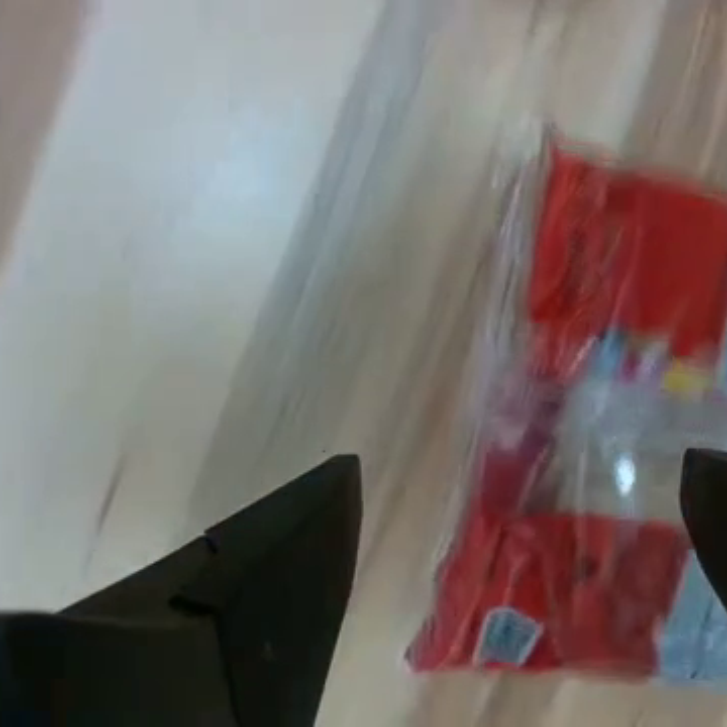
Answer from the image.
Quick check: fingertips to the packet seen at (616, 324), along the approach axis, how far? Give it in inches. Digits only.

1

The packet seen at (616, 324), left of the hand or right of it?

right

